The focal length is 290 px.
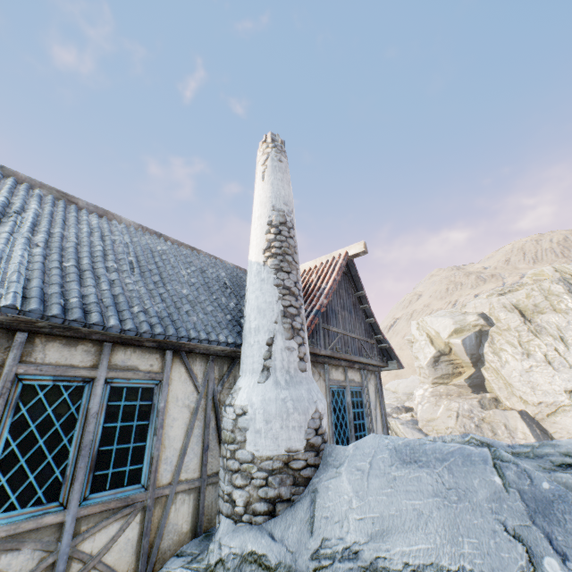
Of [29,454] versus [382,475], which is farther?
[382,475]

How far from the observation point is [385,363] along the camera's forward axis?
334 inches

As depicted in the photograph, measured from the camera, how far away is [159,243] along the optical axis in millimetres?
6625

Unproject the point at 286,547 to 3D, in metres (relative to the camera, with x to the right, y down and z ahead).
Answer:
(0.00, 2.90, 3.18)

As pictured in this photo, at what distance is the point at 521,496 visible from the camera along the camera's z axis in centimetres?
304

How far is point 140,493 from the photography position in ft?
11.7

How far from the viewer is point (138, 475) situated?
11.9ft

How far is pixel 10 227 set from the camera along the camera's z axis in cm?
385

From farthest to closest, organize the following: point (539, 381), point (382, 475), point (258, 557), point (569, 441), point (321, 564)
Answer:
point (539, 381)
point (569, 441)
point (382, 475)
point (258, 557)
point (321, 564)

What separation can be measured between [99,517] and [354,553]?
2.83 m

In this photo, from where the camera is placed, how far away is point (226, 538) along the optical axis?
11.3ft

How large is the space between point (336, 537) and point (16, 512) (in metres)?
3.22

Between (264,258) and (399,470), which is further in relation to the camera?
(264,258)

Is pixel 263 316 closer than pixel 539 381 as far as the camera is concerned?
Yes

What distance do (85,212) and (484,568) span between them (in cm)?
773

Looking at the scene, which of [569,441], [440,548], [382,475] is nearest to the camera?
[440,548]

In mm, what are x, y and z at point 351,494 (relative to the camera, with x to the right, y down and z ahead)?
(786, 2498, 3424)

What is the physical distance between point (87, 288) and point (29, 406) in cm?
145

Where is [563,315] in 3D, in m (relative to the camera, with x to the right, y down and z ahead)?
(25.39, 2.74, 26.17)

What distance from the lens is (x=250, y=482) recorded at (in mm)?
3691

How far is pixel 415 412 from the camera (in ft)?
102

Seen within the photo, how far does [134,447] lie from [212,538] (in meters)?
1.66

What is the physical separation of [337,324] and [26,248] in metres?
5.83
